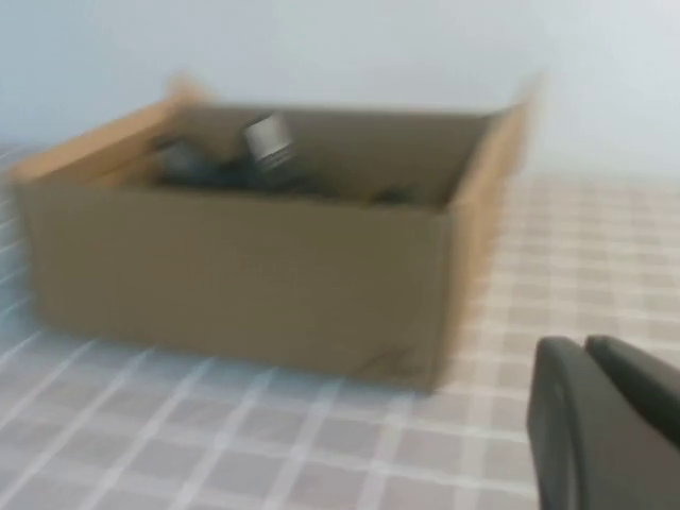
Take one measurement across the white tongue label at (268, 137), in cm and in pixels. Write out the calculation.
Real span ≈ 2.9 cm
Endpoints: (260, 121), (275, 152)
Span in pixels = √((275 − 260)² + (152 − 121)²) = 34 px
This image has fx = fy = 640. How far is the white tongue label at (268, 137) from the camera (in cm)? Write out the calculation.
Depth = focal length × real span ÷ span in pixels = 640 × 2.9 ÷ 34 = 54.6 cm
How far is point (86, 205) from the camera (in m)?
0.43
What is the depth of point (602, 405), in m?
0.08
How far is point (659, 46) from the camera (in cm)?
68.4
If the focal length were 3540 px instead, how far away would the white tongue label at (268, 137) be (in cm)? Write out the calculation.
Depth = focal length × real span ÷ span in pixels = 3540 × 2.9 ÷ 34 = 301.9 cm
